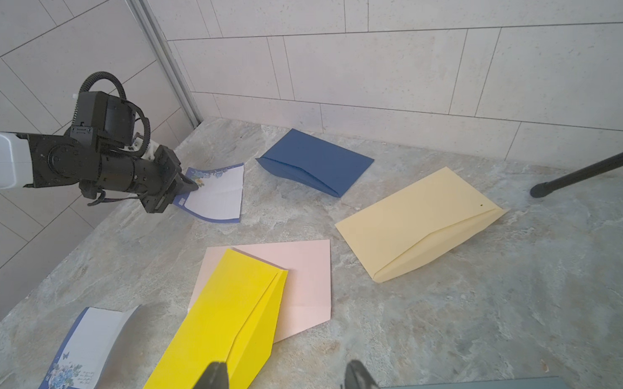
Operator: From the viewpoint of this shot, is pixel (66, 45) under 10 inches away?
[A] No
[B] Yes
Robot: [A] No
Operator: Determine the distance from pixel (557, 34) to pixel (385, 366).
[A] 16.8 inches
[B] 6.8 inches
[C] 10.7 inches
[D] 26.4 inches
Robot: [A] 16.8 inches
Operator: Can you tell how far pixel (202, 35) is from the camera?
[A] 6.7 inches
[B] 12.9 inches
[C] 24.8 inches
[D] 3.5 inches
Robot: [C] 24.8 inches
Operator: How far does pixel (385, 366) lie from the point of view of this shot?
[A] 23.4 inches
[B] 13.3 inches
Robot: [B] 13.3 inches
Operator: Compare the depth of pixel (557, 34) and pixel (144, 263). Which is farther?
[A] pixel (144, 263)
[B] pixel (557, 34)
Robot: [A] pixel (144, 263)
